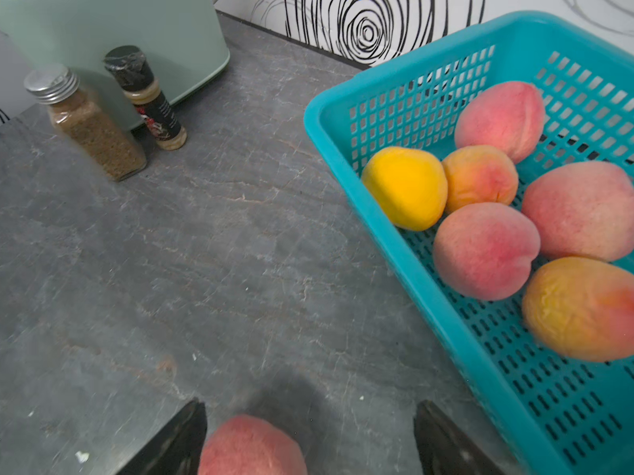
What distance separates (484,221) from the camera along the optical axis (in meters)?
0.20

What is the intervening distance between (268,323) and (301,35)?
18.79 inches

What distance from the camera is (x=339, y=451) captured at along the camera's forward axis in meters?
0.20

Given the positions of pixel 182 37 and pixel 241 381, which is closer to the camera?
pixel 241 381

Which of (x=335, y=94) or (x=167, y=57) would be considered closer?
(x=335, y=94)

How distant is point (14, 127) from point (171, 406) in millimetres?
489

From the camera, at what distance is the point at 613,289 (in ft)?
0.58

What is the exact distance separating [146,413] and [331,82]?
1.420 ft

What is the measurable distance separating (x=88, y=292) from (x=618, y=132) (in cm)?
52.4

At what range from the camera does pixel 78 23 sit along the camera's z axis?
0.26m

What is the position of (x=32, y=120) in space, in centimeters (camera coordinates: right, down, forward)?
(-44.8, -17.1, 40.2)

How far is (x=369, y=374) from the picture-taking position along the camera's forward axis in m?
0.23

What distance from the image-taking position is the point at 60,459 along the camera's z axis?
0.688 ft

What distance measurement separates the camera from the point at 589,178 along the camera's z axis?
0.21 metres

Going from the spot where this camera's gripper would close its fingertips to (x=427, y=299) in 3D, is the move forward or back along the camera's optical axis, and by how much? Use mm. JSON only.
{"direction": "forward", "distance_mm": 51}

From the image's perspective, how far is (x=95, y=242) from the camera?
29.8cm

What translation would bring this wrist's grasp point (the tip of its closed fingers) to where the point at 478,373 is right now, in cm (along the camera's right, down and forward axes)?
(7.9, 1.1, 3.4)

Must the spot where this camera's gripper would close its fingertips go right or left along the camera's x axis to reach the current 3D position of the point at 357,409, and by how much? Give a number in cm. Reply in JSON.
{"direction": "right", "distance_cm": 3.4}

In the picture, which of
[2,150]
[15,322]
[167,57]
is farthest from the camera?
[2,150]

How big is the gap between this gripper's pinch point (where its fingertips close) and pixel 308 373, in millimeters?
146

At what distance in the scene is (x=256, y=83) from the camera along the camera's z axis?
0.41m

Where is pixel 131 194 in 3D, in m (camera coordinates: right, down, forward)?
(-0.234, -0.050, 0.326)

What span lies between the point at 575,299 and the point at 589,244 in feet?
0.17

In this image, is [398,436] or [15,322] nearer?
[398,436]

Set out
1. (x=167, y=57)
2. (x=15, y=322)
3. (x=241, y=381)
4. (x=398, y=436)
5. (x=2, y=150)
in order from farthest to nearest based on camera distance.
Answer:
(x=2, y=150) > (x=167, y=57) > (x=15, y=322) > (x=241, y=381) > (x=398, y=436)

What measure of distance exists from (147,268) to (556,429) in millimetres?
382

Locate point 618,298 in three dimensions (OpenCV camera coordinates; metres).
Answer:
(0.193, 0.036, 0.175)
